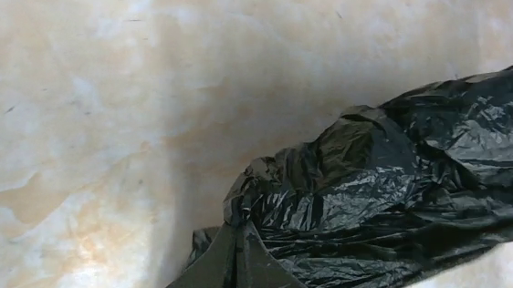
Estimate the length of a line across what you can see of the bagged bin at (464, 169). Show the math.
Real size: about 8.4 cm
Opposite edges: (402, 95), (459, 262)
Size in the image = sqrt((459 - 402)^2 + (262 - 95)^2) = 176 px
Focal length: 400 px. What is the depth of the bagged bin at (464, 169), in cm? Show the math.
Depth = focal length * real size / size in the image = 400 * 8.4 / 176 = 19.1 cm
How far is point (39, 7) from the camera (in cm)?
24.2
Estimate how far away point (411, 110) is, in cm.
18.6
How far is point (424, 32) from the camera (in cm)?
37.9
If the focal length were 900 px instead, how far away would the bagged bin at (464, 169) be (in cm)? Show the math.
Depth = focal length * real size / size in the image = 900 * 8.4 / 176 = 43.0 cm
